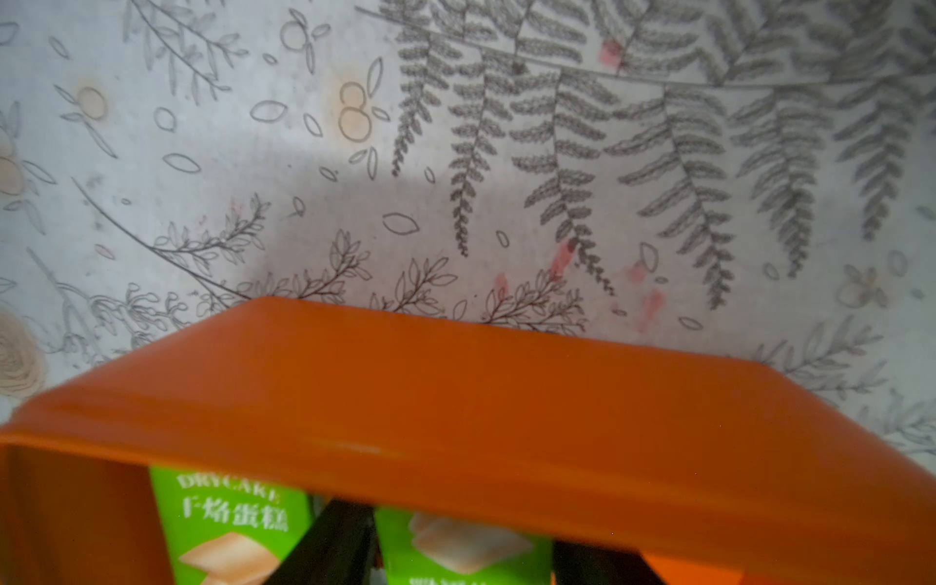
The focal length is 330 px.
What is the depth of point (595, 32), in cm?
7.7
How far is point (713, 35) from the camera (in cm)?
7.5
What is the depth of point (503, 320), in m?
0.10
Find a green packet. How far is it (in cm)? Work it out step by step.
Pixel: (437, 563)
Edge pixels: (380, 546), (552, 546)
Size in pixels = 552 - 380 = 172 px
Physical size ≈ 3.9 cm
Distance = focal length × physical size / size in pixels = 330 × 3.9 / 172 = 7.5 cm
